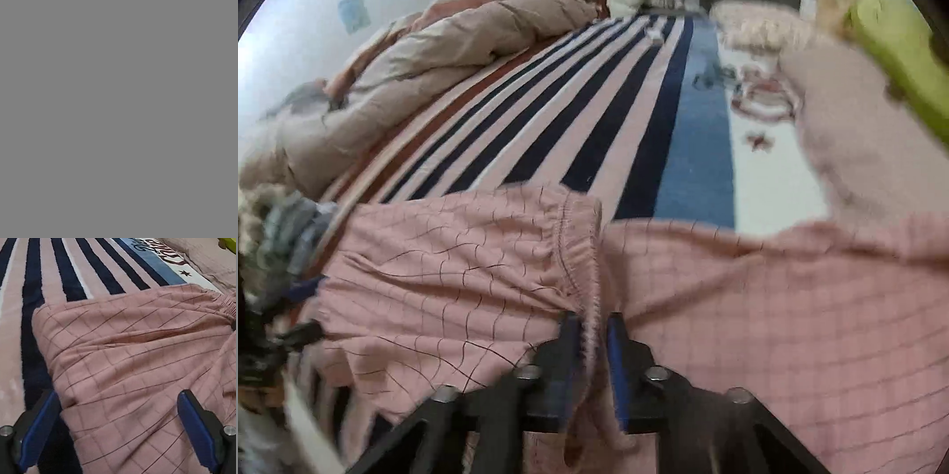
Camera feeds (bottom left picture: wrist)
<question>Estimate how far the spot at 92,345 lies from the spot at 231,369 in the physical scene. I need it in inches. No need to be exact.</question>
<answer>6</answer>
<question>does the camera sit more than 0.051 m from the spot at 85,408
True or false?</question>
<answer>True.</answer>
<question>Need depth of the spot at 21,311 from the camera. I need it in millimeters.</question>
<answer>228</answer>
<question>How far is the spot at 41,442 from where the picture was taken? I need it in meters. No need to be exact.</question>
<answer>0.08</answer>
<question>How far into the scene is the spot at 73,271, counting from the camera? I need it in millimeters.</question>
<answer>338</answer>
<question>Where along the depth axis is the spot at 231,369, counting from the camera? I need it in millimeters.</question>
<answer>185</answer>
